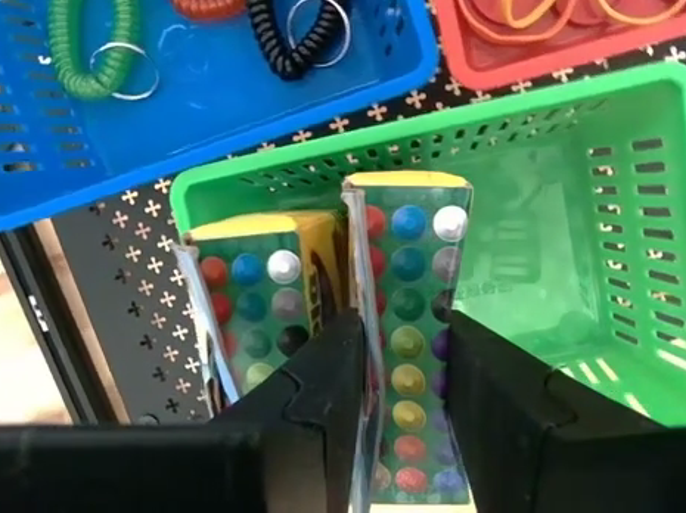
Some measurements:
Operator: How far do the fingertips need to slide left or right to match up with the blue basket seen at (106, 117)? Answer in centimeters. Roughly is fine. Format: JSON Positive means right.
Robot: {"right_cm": -12}
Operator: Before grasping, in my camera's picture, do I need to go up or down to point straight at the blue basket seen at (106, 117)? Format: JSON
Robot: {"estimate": "up"}
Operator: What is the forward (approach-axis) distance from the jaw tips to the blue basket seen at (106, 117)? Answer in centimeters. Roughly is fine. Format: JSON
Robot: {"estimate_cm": 11}
